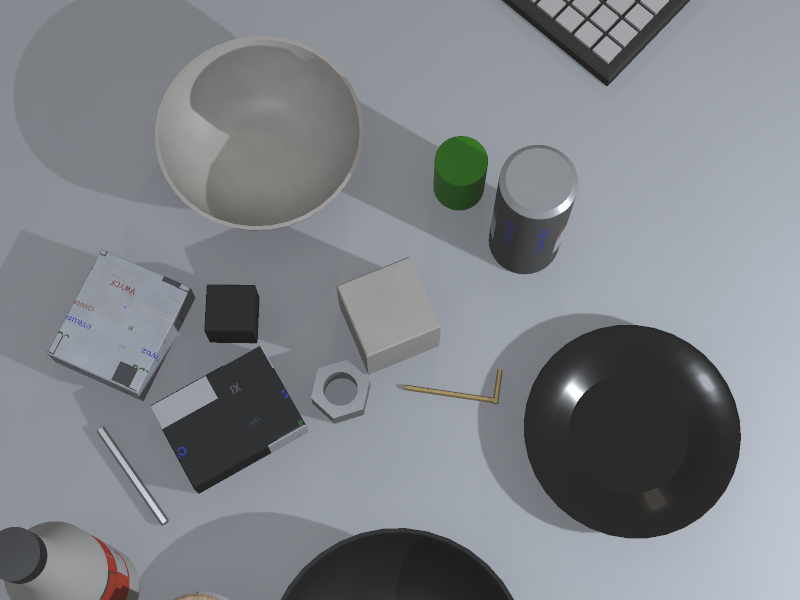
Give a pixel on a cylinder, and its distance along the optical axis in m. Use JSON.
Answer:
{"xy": [460, 172], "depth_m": 1.058}

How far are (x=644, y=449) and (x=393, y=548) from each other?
0.197 meters

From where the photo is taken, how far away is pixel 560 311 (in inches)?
42.73

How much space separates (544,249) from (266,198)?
0.219 meters

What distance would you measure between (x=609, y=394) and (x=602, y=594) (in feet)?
0.471

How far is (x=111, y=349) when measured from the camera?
1049mm

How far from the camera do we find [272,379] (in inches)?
41.09

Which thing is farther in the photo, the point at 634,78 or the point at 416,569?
the point at 634,78

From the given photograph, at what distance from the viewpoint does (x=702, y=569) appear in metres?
1.033

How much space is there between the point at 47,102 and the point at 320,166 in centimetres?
22.1

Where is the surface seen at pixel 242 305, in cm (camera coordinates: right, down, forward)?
(-11.3, 0.4, 105.1)

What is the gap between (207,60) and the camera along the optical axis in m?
1.094

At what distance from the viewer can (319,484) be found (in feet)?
3.446

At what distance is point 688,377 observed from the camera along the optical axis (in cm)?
105.9

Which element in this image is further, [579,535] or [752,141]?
[752,141]

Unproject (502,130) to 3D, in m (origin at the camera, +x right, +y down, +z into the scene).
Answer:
(0.079, -0.131, 1.125)

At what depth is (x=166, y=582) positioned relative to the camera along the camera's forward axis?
3.384ft
